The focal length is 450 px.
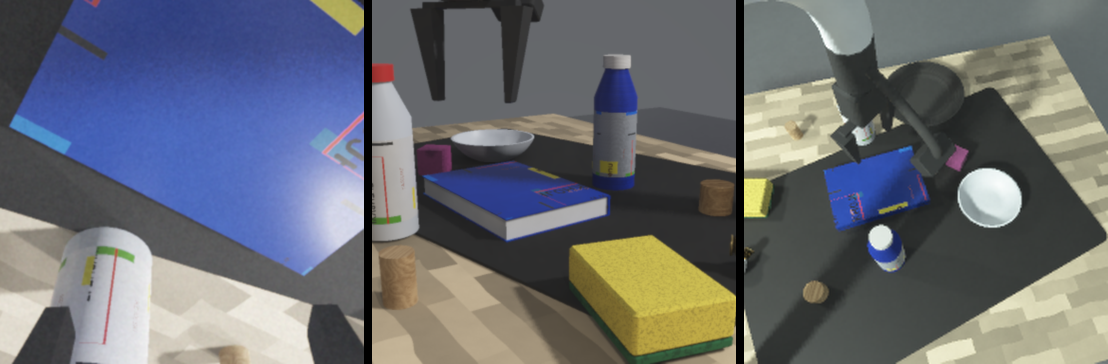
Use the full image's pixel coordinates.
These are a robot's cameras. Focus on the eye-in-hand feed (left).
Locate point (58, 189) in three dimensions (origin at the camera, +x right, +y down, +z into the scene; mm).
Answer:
(-66, 4, 238)

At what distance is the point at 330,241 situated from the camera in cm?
23.6

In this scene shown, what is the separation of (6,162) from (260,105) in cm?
13.1

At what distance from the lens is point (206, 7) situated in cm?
16.2

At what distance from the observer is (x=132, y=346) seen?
0.206 meters

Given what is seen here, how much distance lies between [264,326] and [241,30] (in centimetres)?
22.4

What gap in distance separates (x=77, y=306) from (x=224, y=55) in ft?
0.436

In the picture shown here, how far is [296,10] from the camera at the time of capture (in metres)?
0.164

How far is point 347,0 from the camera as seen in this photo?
0.162 metres

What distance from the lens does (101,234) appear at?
0.250 meters

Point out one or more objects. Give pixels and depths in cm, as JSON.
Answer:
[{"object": "bottle", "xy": [105, 315], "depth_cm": 20.9}, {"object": "book", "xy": [244, 101], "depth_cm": 18.5}]

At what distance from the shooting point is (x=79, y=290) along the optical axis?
220 mm

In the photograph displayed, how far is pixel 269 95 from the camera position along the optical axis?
0.604 ft

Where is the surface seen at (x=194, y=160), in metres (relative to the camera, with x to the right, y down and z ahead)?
(0.005, -0.010, 0.203)
